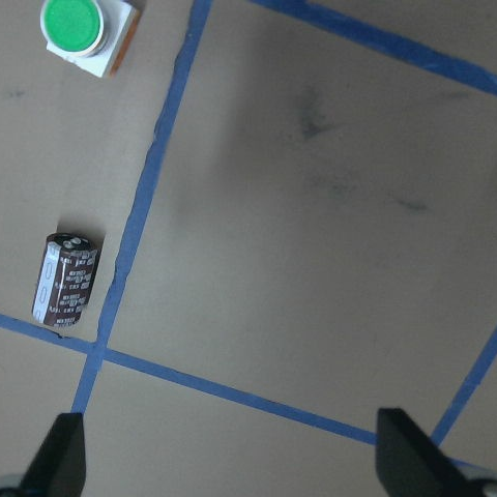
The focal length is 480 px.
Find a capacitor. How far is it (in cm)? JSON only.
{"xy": [64, 281], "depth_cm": 27.5}
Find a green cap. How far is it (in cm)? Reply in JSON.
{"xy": [78, 25], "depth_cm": 20.0}
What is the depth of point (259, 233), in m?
0.291
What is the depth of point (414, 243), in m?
0.287
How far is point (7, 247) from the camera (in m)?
0.304
